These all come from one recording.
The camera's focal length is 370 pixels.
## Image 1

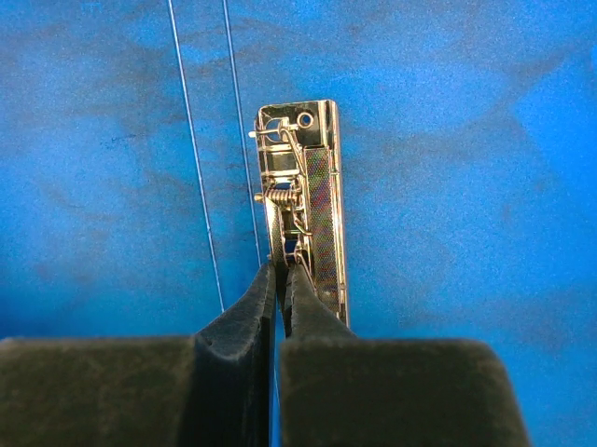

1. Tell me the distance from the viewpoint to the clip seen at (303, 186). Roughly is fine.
The clip seen at (303, 186) sits about 132 mm away.
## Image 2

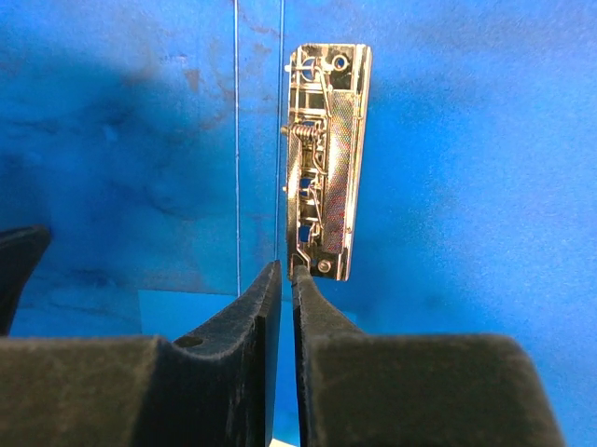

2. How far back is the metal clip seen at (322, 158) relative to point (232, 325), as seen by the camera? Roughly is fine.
Around 72 mm deeper.
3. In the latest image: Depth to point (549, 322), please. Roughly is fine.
184 mm, roughly.
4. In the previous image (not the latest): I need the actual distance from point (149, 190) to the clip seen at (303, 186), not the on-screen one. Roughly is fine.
Best guess: 63 mm.
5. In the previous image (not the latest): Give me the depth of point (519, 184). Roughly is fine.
Roughly 145 mm.
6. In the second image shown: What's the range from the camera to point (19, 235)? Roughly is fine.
About 155 mm.
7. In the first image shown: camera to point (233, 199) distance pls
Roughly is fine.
It's roughly 146 mm from the lens.
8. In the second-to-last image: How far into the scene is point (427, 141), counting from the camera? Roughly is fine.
Depth: 140 mm.
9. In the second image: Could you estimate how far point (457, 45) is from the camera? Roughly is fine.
About 142 mm.
